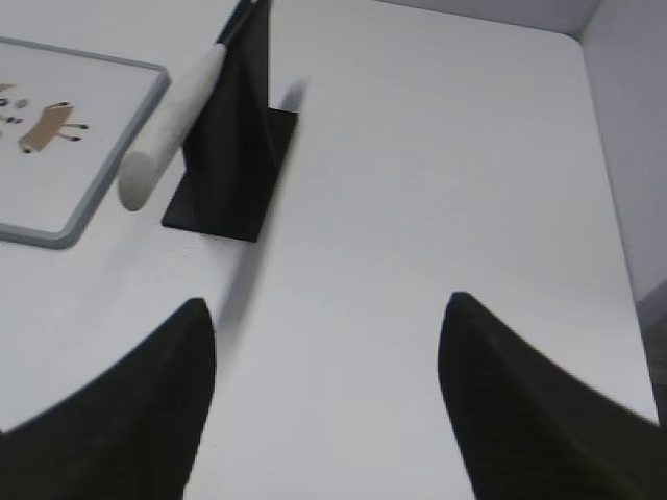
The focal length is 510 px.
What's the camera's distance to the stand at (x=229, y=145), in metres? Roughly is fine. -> 0.37 metres
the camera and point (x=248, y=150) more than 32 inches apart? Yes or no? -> no
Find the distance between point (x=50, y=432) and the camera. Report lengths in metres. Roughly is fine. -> 0.07 metres
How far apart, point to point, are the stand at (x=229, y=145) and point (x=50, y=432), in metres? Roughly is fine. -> 0.32 metres
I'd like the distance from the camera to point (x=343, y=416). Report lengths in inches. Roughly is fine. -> 13 inches
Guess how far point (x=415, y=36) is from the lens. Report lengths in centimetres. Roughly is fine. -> 59 centimetres
